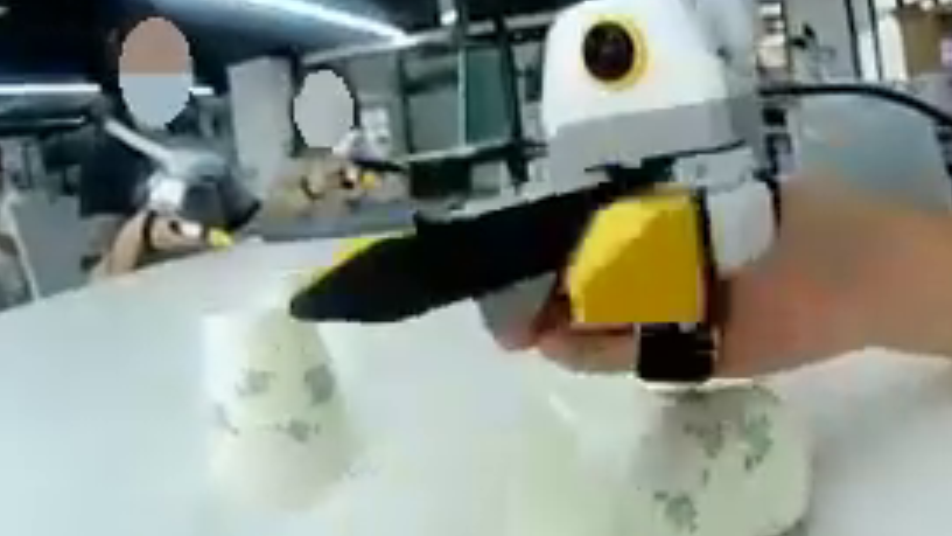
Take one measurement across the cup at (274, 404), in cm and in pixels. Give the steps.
Real span ≈ 6.0 cm
Endpoints: (209, 408), (342, 401)
Apparent span = √((342 - 209)² + (408 - 401)²) = 133 px
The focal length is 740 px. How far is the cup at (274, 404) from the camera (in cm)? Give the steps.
Distance = focal length · real span / apparent span = 740 · 6.0 / 133 = 33.4 cm
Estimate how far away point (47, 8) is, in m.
4.416
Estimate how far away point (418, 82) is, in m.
5.662
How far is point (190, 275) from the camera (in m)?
1.106
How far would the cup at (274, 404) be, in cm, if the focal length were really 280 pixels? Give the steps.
Distance = focal length · real span / apparent span = 280 · 6.0 / 133 = 12.6 cm
